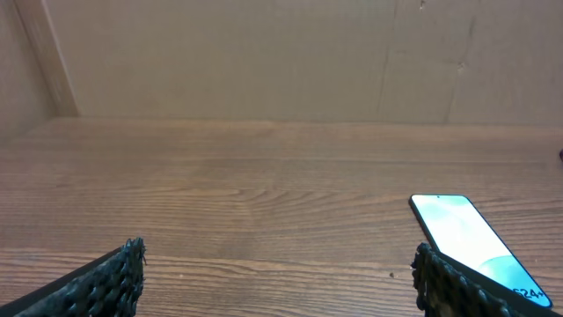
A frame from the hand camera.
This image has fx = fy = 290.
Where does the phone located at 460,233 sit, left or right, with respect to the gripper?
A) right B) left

A

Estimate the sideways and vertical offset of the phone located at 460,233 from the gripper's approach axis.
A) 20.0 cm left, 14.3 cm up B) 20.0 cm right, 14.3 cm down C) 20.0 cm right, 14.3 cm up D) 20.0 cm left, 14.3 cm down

B

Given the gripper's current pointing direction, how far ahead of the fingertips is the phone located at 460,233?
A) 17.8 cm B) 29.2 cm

A

